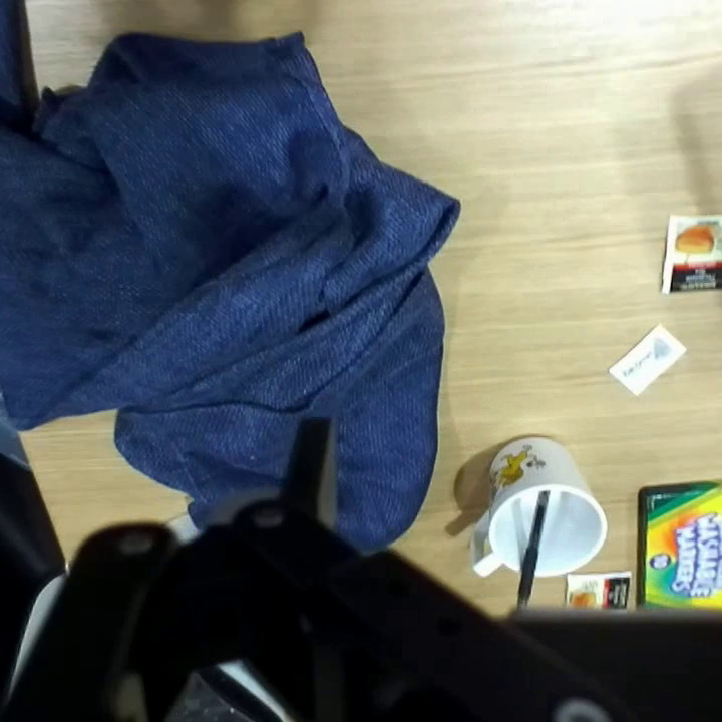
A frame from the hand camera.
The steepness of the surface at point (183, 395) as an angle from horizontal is 27 deg.
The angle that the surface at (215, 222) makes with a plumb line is 84 deg.
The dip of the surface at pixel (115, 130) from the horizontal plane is 20 deg.
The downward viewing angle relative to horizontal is 61 deg.
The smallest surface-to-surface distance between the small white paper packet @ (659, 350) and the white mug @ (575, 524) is 6.9 centimetres.
